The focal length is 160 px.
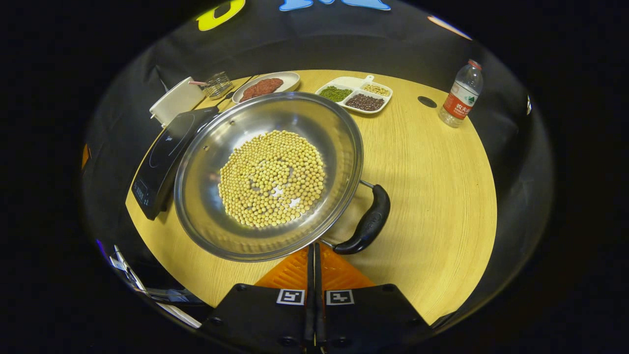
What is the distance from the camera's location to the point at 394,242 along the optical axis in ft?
0.545

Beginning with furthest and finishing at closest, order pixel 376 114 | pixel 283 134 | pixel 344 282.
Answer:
pixel 376 114
pixel 283 134
pixel 344 282

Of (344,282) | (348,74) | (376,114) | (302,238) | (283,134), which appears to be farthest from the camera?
(348,74)

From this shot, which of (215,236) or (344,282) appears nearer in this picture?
(344,282)

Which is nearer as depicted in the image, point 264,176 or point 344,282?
point 344,282

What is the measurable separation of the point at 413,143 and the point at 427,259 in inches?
8.33

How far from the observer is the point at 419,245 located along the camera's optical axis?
0.156 meters

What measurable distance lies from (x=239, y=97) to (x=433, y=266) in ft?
2.030

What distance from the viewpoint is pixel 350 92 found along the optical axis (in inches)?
11.85

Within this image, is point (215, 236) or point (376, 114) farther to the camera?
point (376, 114)

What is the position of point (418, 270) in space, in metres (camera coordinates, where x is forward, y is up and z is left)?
(0.139, -0.132, -0.133)

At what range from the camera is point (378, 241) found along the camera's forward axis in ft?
0.560

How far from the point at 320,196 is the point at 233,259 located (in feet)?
0.412

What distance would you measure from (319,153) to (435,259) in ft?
0.773

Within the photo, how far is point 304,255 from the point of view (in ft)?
0.384

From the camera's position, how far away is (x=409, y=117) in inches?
10.26

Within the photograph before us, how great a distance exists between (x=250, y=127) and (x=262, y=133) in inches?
1.05

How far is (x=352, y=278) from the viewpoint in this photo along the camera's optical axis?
0.084m

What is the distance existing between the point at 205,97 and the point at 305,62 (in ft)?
1.561

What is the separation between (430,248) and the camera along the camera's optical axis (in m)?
0.150

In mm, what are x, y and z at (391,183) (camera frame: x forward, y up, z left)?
(203, -4, -106)

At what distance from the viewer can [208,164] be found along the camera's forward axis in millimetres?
216

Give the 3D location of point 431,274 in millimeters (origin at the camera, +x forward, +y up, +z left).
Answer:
(131, -142, -155)
